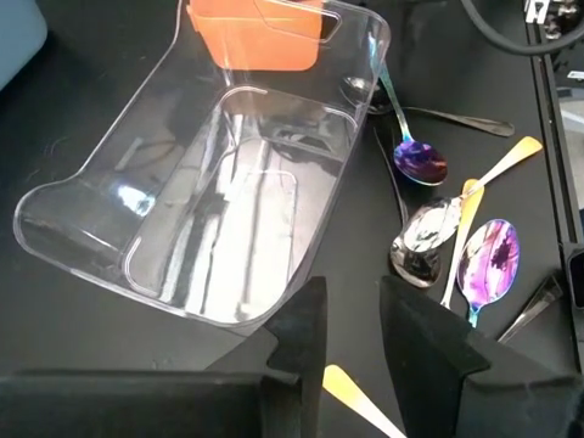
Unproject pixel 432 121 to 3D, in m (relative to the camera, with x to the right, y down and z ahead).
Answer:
(0.141, -0.098, 0.387)

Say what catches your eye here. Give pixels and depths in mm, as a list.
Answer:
- yellowish-orange handle (348, 396): 286 mm
- purple-bowled spoon (488, 258): 297 mm

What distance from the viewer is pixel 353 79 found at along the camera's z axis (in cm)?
41.5

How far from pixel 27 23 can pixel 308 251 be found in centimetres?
37.5

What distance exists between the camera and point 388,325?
0.09 meters

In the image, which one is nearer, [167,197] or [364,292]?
[364,292]

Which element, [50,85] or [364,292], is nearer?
[364,292]

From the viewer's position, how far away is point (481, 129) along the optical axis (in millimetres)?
376

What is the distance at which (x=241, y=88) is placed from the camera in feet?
1.38

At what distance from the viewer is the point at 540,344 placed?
0.965 ft

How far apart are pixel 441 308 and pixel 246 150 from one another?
0.33 metres

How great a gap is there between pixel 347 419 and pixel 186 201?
0.23m

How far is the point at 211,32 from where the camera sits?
386 millimetres

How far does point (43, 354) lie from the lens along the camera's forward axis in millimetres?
313

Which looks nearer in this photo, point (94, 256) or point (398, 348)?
point (398, 348)

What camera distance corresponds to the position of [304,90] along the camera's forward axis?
41.4 cm

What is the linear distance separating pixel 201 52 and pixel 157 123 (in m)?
0.10

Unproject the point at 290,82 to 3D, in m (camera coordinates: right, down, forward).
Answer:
(-0.001, -0.145, 0.420)
